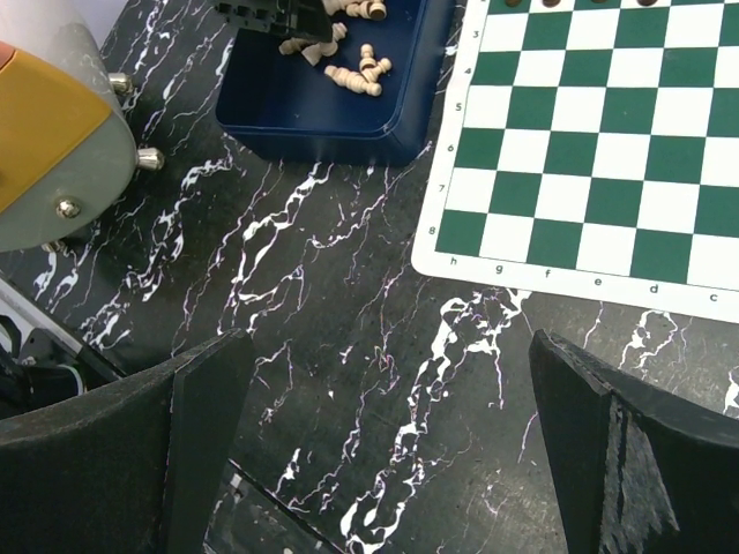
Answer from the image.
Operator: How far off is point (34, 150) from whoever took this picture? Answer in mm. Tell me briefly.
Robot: Seen from the camera, point (34, 150) lies at a depth of 458 mm.
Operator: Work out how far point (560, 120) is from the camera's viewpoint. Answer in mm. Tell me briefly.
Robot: Looking through the camera, point (560, 120) is about 387 mm away.
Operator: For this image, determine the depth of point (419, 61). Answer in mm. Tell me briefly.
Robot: From the lens, point (419, 61) is about 407 mm away.
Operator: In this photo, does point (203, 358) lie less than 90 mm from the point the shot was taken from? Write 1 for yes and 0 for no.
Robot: 0
